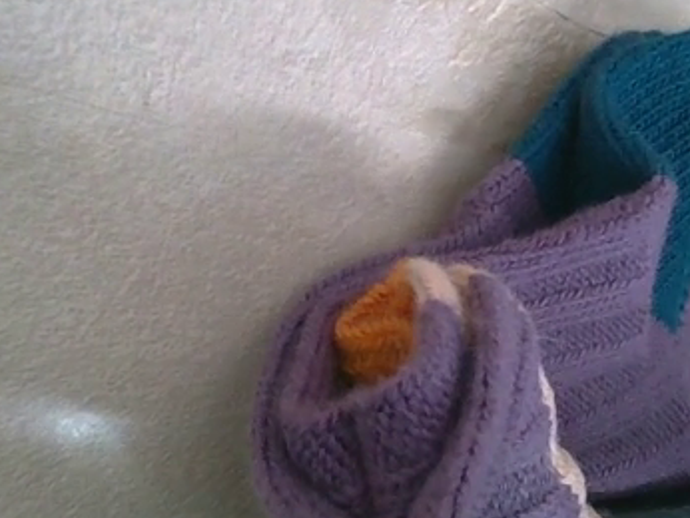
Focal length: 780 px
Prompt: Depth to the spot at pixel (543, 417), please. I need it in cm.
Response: 9.6

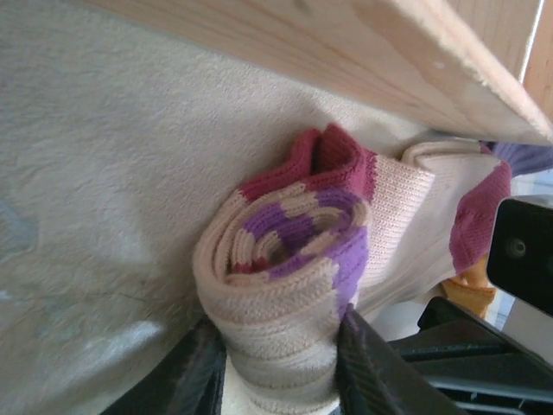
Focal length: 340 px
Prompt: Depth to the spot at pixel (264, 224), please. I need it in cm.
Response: 8.5

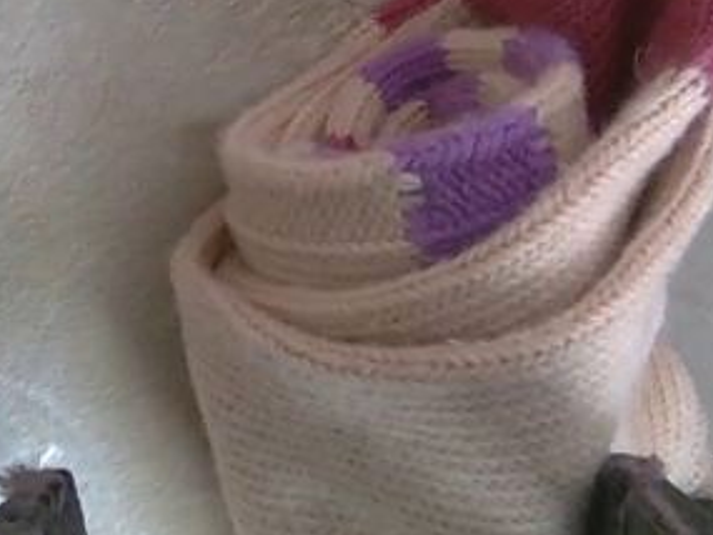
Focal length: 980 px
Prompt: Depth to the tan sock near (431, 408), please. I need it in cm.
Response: 8.4

